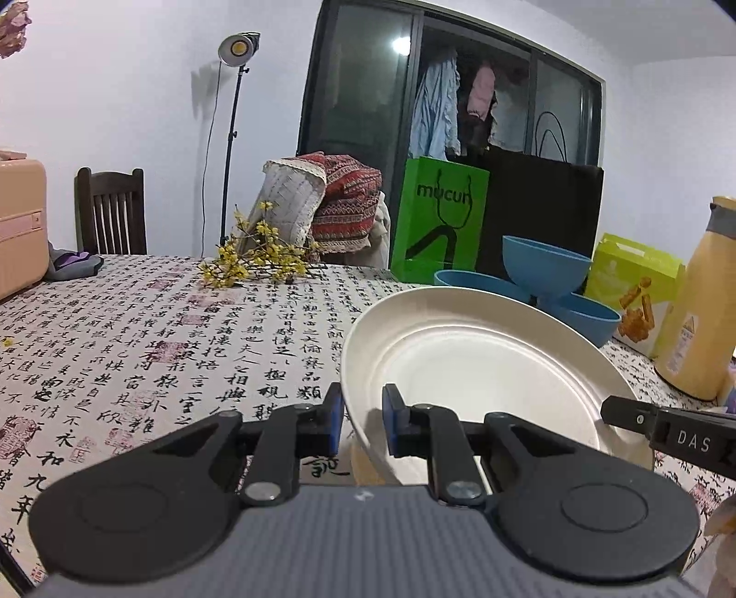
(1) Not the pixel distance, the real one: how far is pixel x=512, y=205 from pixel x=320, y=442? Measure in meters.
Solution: 0.736 m
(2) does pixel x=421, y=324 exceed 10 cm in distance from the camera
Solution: Yes
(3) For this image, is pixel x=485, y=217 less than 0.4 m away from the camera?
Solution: No
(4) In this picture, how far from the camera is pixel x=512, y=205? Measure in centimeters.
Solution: 69.2 cm
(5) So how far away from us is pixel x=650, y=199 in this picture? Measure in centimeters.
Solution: 234.4 cm
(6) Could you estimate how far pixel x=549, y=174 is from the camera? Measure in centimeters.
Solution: 63.6 cm
